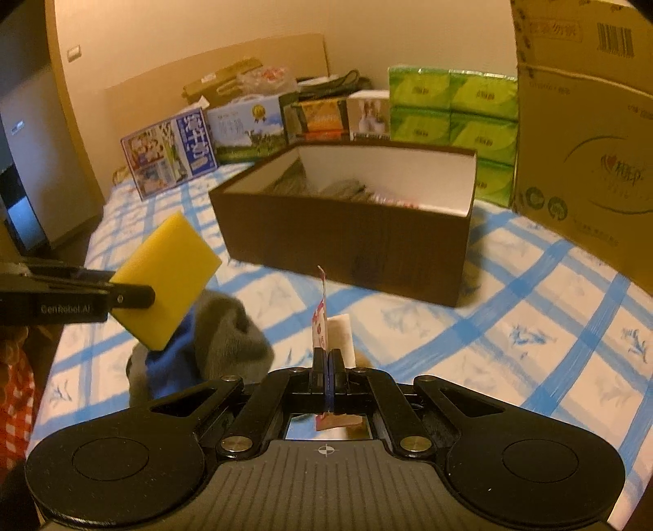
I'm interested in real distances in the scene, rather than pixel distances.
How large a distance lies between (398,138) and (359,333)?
44.5cm

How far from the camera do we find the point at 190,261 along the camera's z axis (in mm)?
254

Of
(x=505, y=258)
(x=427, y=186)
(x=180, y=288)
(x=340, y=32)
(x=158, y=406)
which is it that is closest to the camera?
(x=158, y=406)

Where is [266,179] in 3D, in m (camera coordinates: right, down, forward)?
(-0.102, -0.176, 0.504)

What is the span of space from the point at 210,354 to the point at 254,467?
0.248 meters

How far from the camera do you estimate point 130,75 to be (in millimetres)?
1111

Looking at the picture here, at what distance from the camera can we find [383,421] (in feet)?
0.216

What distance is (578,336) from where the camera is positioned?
253 millimetres

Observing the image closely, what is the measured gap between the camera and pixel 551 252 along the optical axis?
1.195 feet

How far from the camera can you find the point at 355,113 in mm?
635

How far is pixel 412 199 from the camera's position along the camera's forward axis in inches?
20.38

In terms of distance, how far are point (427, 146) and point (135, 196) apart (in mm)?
948

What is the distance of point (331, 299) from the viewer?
14.41 inches

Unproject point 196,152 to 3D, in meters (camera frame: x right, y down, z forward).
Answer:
(-0.412, -0.415, 0.857)

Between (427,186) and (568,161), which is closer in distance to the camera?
(568,161)

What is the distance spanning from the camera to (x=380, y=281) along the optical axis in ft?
1.150

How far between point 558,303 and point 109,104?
6.317ft

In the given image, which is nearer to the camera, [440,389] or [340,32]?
[440,389]

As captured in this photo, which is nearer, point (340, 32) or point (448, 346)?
point (448, 346)

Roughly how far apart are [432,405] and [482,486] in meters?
0.034

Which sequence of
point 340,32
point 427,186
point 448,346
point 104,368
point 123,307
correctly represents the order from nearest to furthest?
1. point 123,307
2. point 448,346
3. point 104,368
4. point 427,186
5. point 340,32

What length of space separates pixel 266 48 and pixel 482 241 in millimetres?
1693

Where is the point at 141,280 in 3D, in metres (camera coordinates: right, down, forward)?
(-0.148, -0.002, 0.214)
